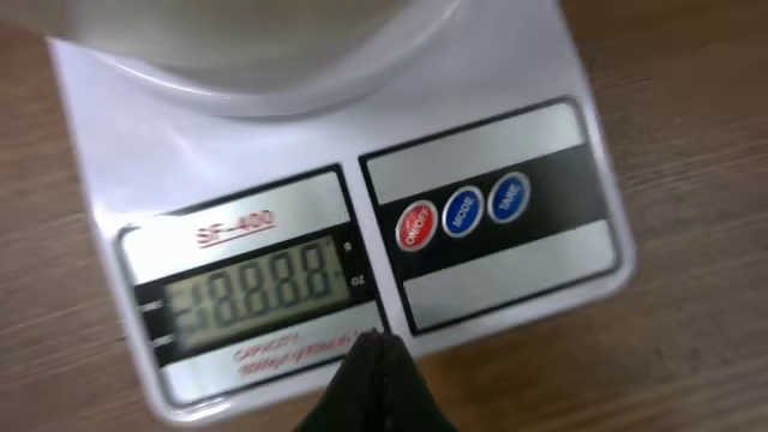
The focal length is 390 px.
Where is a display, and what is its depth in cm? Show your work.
Location: (231, 300)
Opposite edges: (174, 318), (340, 266)
Apparent span = √((340 - 174)² + (318 - 266)²) = 174 px
True span ≈ 5.0 cm
Distance = focal length × true span / apparent span = 390 × 5.0 / 174 = 11.2 cm
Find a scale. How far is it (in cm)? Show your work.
Location: (406, 211)
Opposite edges: (97, 241), (593, 104)
Apparent span = √((593 - 97)² + (241 - 104)²) = 515 px
True span ≈ 15.1 cm
Distance = focal length × true span / apparent span = 390 × 15.1 / 515 = 11.4 cm
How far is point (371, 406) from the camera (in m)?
0.066
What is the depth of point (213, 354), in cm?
11.1
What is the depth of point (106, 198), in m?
0.111
